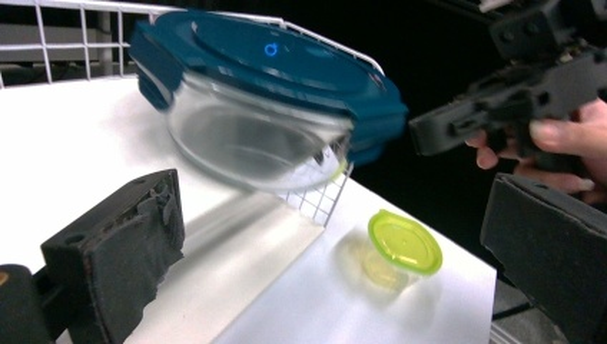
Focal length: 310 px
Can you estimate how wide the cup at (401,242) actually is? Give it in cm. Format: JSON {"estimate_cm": 9.4}
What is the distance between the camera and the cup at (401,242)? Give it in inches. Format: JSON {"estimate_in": 16.1}
